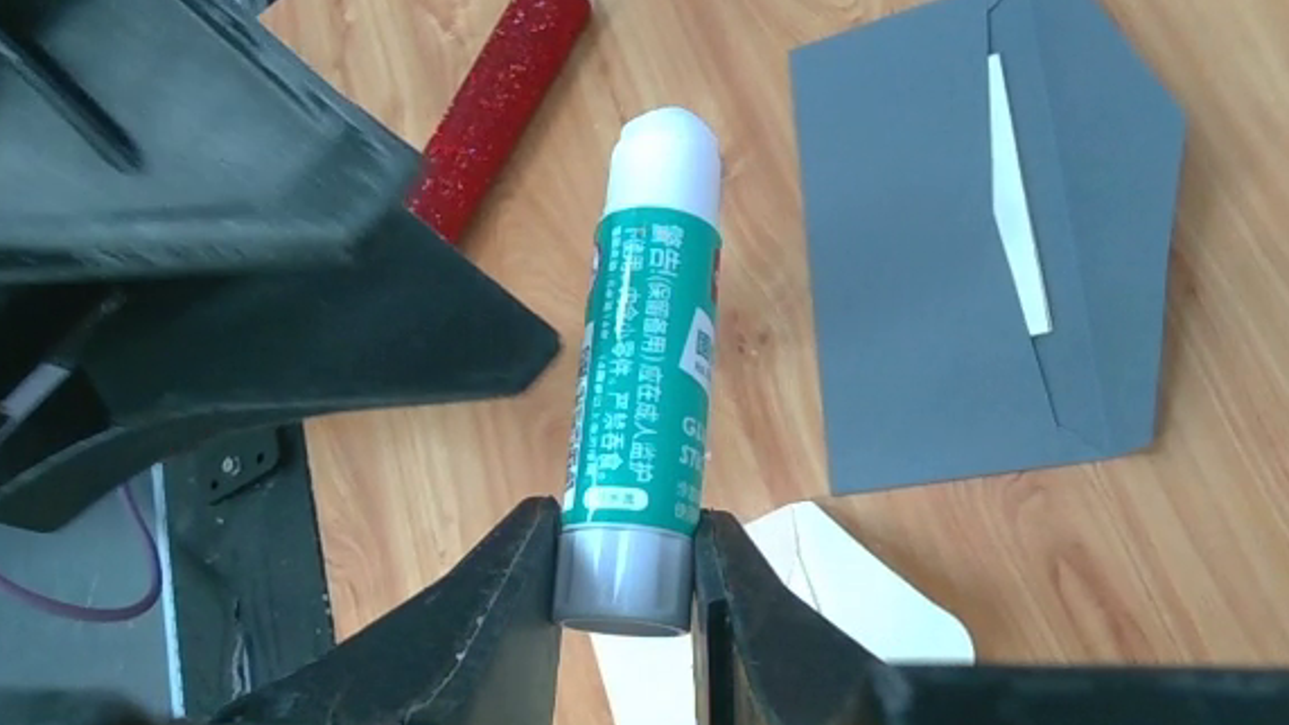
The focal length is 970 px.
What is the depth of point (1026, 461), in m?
0.375
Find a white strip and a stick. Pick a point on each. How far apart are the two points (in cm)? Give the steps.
White strip: pixel (1012, 197), depth ≈ 40.0 cm
Stick: pixel (639, 378), depth ≈ 13.2 cm
Offset in the image plane ≈ 16.9 cm
Depth offset = 40.0 - 13.2 = 26.8 cm
Distance = √(offset in the image plane² + depth offset²) = √(16.9² + 26.8²) = 31.7 cm
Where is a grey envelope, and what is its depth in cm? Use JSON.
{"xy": [983, 301], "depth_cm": 39.8}
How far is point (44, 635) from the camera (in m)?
0.640
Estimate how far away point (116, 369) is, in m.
0.183
